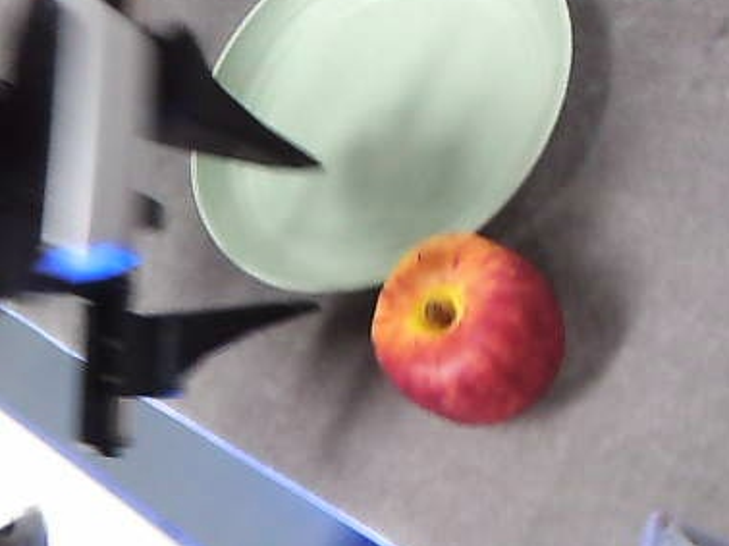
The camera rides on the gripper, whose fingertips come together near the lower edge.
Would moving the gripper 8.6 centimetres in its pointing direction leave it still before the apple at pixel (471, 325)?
yep

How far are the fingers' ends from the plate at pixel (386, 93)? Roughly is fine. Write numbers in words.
thirty-five centimetres

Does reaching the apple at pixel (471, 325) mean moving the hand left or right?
right

